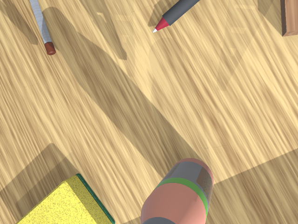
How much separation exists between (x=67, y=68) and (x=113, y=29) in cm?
7.0

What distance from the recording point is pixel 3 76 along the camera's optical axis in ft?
1.110

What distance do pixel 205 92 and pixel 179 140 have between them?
0.054 meters

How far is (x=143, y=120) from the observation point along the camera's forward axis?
0.289 metres

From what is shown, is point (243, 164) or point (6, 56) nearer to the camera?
point (243, 164)

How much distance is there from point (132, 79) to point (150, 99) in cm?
2.9

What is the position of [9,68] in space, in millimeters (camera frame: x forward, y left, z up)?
(335, 171, 53)

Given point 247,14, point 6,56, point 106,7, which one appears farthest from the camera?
point 6,56

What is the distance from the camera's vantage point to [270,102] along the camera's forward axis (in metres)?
0.251

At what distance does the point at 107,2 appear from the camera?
29.1cm

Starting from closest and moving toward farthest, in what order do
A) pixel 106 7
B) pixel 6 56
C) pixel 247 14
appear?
1. pixel 247 14
2. pixel 106 7
3. pixel 6 56

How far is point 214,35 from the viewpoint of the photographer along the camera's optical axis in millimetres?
262

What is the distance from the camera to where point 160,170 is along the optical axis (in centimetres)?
28.7

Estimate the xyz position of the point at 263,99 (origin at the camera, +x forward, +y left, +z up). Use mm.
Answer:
(253, -105, 11)

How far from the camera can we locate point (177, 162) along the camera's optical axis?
0.274 m

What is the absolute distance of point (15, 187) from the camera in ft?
1.129

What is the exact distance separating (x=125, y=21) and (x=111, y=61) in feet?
0.145

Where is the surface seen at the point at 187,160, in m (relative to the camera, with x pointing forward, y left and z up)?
(0.269, -0.038, -0.047)

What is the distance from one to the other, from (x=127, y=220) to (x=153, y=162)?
73 millimetres

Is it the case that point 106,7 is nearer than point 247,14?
No

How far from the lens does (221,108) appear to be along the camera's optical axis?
26.4cm

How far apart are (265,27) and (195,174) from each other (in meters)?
0.146

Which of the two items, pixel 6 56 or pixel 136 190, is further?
pixel 6 56
